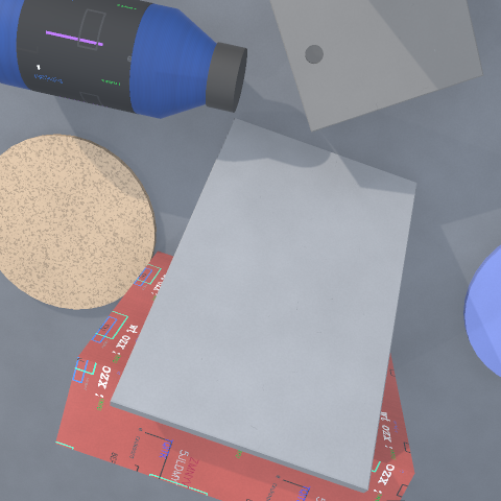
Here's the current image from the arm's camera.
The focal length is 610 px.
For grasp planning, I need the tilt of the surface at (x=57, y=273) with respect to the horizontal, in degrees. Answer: 0
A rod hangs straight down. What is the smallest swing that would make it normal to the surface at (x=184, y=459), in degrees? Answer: 0
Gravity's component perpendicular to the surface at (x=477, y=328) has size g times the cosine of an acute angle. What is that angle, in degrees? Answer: 0
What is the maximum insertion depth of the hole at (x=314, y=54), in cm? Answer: 0.4
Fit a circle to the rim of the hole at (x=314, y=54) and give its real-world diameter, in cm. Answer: 0.8
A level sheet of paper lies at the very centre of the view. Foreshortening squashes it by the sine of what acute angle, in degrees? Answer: 69
